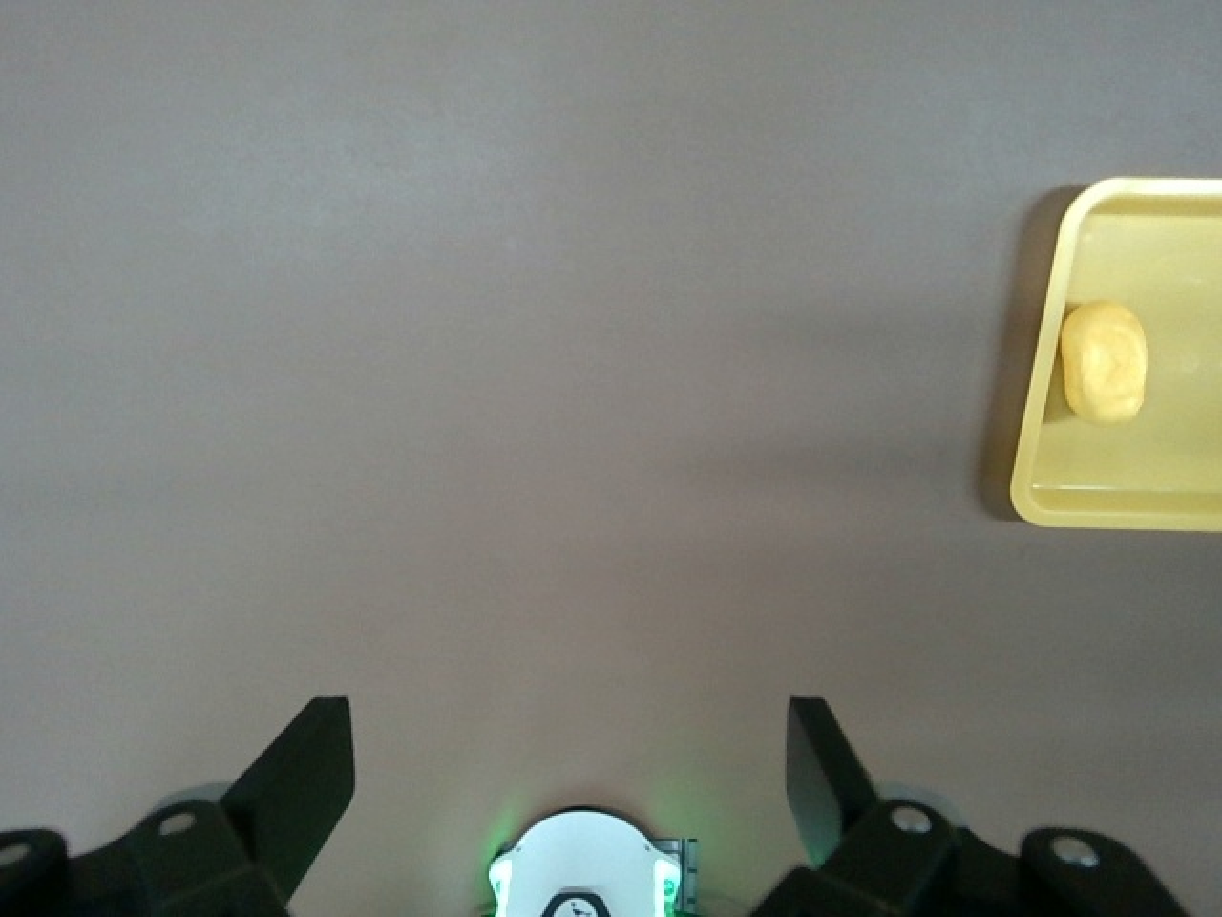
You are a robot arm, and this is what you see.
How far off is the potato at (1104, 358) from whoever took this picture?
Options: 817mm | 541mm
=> 541mm
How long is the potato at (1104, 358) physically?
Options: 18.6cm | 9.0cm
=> 9.0cm
